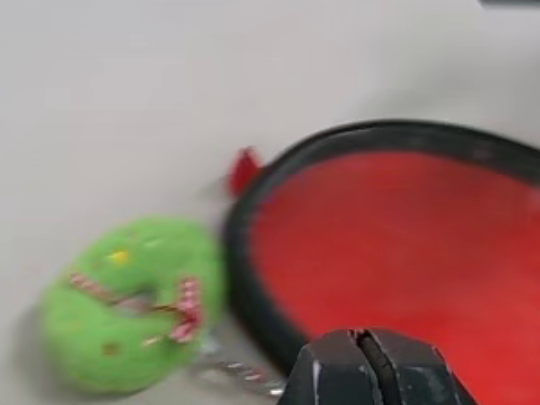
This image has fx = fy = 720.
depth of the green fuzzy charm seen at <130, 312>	24.1 centimeters
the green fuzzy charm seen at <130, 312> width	6.8 centimeters
